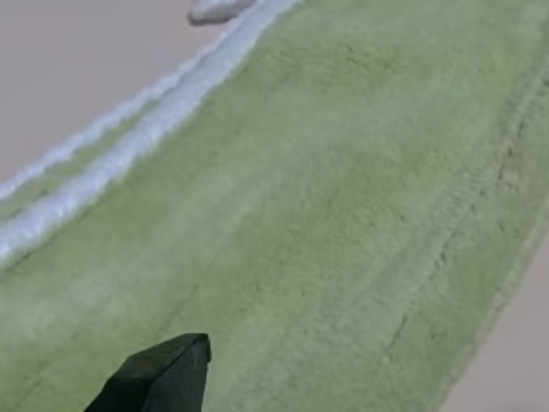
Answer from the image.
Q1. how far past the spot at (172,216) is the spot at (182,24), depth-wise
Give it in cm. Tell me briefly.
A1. 7.6 centimeters, approximately.

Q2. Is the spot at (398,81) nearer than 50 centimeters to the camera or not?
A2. yes

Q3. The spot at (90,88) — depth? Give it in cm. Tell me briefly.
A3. Looks like 23.8 centimeters.

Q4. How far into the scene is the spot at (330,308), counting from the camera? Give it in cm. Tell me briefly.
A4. Depth: 16.6 centimeters.

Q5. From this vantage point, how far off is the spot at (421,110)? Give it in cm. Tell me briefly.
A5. Looks like 21.5 centimeters.

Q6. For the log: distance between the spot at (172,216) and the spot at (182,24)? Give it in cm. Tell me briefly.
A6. My estimate is 10.0 centimeters.

